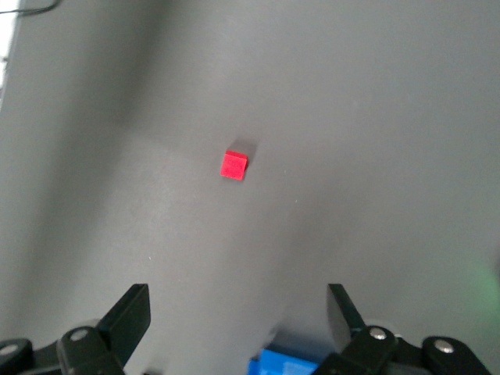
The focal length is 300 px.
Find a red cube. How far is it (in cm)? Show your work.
Position in the image: (235, 162)
Opposite edges: (231, 177), (237, 152)
Span in pixels = √((237 - 231)² + (177 - 152)²) = 26 px
True span ≈ 4.2 cm
Depth = focal length × true span / span in pixels = 300 × 4.2 / 26 = 48.5 cm
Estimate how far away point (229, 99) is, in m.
0.487
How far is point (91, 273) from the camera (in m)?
0.574
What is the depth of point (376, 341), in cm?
10.0
